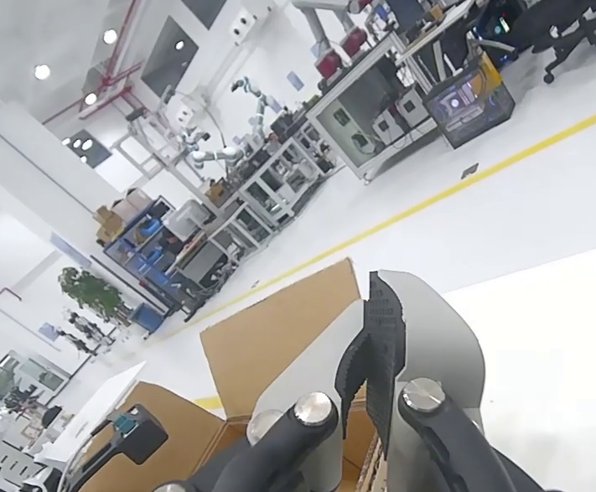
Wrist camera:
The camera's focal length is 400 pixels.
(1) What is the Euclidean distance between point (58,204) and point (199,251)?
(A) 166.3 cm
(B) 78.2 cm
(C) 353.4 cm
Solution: A
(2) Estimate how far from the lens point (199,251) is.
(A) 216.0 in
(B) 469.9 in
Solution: A
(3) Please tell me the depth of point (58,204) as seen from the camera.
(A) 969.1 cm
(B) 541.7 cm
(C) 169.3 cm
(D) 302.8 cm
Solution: B
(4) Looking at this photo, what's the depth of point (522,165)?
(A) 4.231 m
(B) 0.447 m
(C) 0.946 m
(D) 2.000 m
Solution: D
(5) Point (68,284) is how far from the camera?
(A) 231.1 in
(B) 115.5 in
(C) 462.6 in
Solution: A
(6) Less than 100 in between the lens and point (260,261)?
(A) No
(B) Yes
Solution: A
